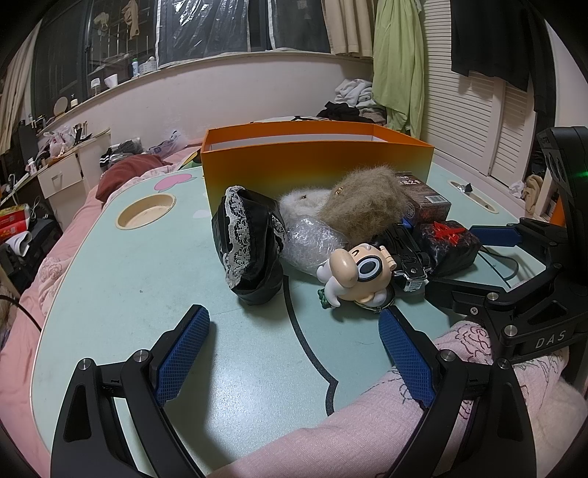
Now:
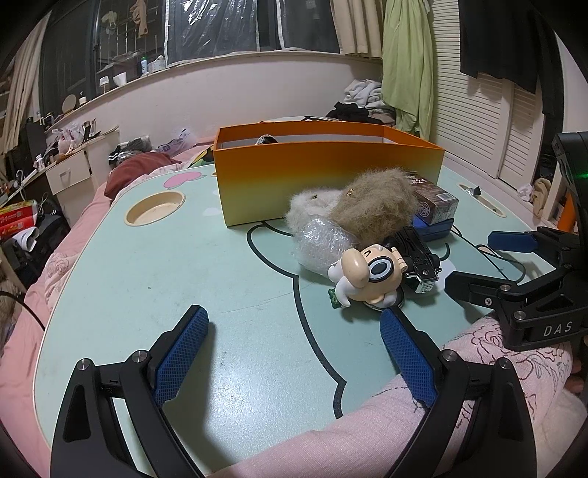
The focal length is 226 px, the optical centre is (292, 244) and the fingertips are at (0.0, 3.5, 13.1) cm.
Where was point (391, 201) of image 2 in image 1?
[379, 197]
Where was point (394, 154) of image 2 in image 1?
[384, 153]
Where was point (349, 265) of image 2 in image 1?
[337, 265]
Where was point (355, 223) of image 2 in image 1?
[343, 221]
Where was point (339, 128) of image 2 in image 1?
[329, 127]
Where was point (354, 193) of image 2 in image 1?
[342, 191]
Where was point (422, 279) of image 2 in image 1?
[410, 277]
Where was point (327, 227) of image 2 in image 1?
[315, 227]
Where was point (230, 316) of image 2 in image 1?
[221, 318]
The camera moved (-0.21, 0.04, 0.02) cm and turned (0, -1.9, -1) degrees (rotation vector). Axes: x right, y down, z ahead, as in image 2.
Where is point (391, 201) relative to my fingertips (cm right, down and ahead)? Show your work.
In image 1: (379, 197)
Lens distortion: small
Without the rotation = (379, 197) rotated by (0, 1.9, 1) degrees = (389, 198)
Parallax in y = 198 − 201 = -3 px, too small to triangulate
Depth by eye ≈ 11.2 cm
Right of the camera ≈ 5.3 cm
Down from the camera ≈ -2.3 cm
Offset = (right, down, depth) − fingertips = (5.3, -2.3, 11.2) − (0.0, 3.5, 13.1) = (5.3, -5.8, -1.9) cm
Between the fingers? no
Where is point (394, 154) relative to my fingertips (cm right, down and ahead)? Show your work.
In image 1: (384, 153)
Lens distortion: too large to triangulate
Depth by eye ≈ 17.9 cm
Right of the camera ≈ 9.3 cm
Down from the camera ≈ -8.2 cm
Offset = (right, down, depth) − fingertips = (9.3, -8.2, 17.9) − (0.0, 3.5, 13.1) = (9.3, -11.7, 4.8) cm
Between the fingers? no
